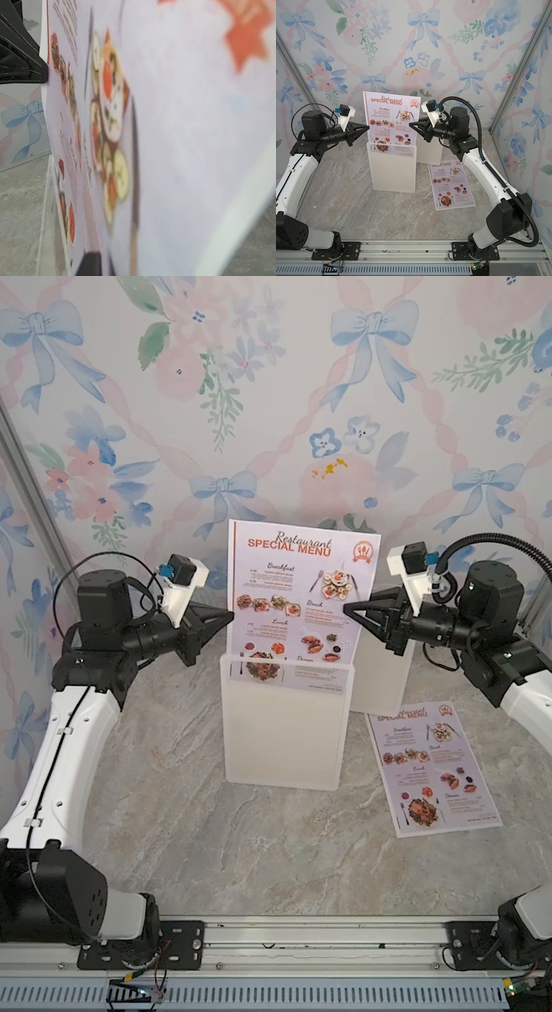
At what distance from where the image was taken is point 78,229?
0.15m

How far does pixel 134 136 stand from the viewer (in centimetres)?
8.5

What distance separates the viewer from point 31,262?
0.59 metres

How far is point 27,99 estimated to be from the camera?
756mm

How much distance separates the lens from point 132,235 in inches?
3.53

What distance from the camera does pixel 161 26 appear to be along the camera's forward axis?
66mm

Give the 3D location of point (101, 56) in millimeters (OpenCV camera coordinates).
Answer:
(-11, -23, 100)

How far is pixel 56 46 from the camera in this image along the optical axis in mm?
193

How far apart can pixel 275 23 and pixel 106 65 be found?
0.06 meters

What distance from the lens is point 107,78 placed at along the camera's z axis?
0.10 metres

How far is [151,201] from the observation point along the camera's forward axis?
0.265ft

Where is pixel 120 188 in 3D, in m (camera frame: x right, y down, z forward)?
(-0.005, 0.012, 0.095)

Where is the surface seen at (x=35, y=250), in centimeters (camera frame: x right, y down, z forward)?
(-16.9, 16.6, 60.7)
